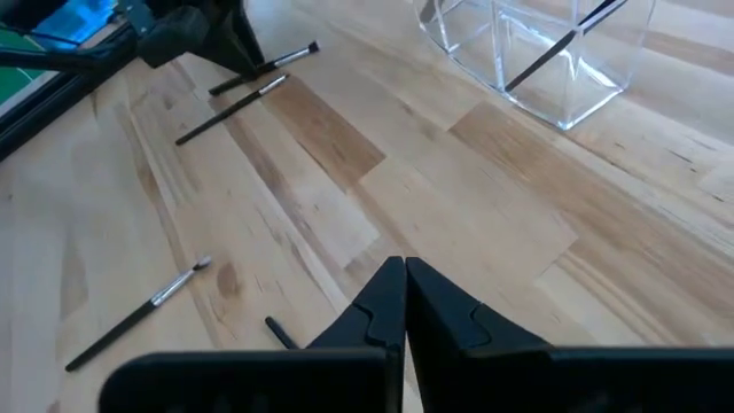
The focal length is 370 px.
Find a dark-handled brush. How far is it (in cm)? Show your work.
Pixel: (154, 303)
Opposite edges: (66, 371), (210, 259)
Span in the image = √((210 - 66)² + (371 - 259)²) = 182 px
True span ≈ 13.9 cm
Depth = focal length × true span / span in the image = 370 × 13.9 / 182 = 28.3 cm
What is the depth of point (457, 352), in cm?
6.2
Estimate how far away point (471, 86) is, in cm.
29.1
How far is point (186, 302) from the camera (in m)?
0.282
